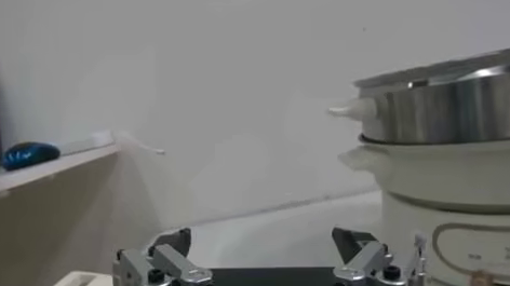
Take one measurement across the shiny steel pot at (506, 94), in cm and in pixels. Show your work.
Real span ≈ 7.0 cm
Opposite edges: (456, 60), (467, 141)
Apparent span = sqrt((467 - 456)^2 + (141 - 60)^2) = 82 px
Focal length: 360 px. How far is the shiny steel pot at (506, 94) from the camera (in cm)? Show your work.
Depth = focal length * real span / apparent span = 360 * 7.0 / 82 = 30.7 cm
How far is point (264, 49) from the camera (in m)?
0.72
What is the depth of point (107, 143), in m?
0.73
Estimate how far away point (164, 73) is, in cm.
74.7
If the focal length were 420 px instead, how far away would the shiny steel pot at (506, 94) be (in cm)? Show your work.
Depth = focal length * real span / apparent span = 420 * 7.0 / 82 = 35.9 cm
